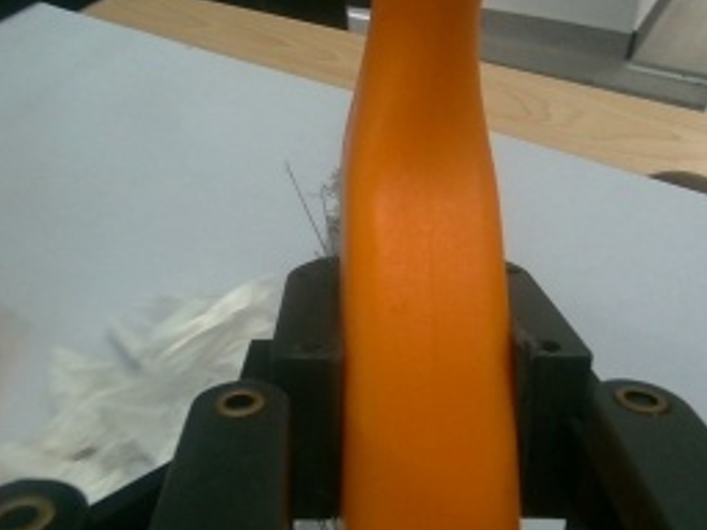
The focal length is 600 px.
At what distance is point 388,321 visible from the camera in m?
0.080

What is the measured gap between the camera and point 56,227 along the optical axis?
0.315 metres

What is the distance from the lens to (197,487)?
0.186 feet

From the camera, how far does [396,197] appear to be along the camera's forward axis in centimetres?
8.8

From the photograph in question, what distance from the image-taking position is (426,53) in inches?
3.61

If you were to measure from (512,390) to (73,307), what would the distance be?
248mm

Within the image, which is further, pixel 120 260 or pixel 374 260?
pixel 120 260

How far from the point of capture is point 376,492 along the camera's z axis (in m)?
0.072

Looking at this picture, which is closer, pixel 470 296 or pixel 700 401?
pixel 470 296

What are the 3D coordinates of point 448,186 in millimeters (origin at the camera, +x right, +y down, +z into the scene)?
(14, -12, 88)

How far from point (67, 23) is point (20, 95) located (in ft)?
0.364

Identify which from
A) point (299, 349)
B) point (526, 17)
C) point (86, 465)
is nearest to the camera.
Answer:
point (299, 349)

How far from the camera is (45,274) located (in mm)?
291

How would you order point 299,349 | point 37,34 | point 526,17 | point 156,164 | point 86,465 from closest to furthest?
point 299,349 < point 86,465 < point 156,164 < point 37,34 < point 526,17

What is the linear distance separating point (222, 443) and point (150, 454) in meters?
0.156

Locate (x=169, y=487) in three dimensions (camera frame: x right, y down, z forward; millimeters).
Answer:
(-18, 21, 57)

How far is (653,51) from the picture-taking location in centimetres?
156.7

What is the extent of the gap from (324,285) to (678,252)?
219 millimetres

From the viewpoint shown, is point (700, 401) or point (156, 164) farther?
point (156, 164)

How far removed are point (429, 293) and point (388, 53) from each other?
0.039 meters

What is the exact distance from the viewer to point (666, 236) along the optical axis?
0.876 feet

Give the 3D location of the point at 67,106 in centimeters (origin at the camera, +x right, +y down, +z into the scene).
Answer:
(-19.1, -10.6, 39.9)

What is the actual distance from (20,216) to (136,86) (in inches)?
5.16
